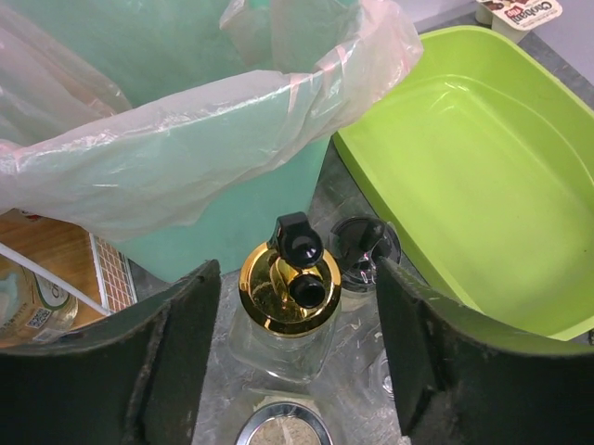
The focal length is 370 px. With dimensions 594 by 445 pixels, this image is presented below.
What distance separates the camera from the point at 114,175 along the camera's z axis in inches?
5.99

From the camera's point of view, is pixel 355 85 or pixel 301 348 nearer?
pixel 355 85

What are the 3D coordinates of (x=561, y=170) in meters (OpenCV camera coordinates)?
(0.327, -0.068, 0.457)

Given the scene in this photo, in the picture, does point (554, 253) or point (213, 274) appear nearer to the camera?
point (213, 274)

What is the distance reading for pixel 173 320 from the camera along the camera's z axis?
95 mm

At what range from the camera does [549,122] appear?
0.452 metres

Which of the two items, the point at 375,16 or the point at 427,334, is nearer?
the point at 427,334

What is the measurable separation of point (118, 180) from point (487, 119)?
0.498m

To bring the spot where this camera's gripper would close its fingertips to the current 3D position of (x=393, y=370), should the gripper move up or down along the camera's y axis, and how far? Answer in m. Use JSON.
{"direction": "down", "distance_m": 0.030}

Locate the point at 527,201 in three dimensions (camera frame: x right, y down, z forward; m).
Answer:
(0.280, -0.027, 0.449)

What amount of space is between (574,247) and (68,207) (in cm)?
50.4

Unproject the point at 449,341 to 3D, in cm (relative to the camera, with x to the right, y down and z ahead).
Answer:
(3.1, 2.5, 7.6)

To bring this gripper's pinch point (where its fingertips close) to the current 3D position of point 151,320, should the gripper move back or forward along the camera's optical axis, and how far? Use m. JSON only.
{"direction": "back", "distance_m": 0.062}

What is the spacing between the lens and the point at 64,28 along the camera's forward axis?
0.860 ft

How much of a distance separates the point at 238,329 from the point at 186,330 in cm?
27.6

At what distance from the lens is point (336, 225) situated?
30.1 cm

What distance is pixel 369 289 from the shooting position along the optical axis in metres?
0.295

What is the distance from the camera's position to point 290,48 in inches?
10.32

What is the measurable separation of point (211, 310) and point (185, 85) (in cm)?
28.6

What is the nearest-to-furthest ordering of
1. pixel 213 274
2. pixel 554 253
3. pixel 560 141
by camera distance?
pixel 213 274
pixel 554 253
pixel 560 141

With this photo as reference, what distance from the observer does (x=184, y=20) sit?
306 millimetres

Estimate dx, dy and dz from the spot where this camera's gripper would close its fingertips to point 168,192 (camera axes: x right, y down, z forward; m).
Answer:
(-0.063, -0.034, 0.027)

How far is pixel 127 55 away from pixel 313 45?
0.173 metres

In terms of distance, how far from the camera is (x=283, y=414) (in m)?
0.246

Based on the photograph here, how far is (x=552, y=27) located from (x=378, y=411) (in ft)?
2.157

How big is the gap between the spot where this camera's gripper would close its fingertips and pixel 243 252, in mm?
196

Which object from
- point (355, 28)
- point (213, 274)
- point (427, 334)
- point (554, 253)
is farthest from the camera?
point (554, 253)
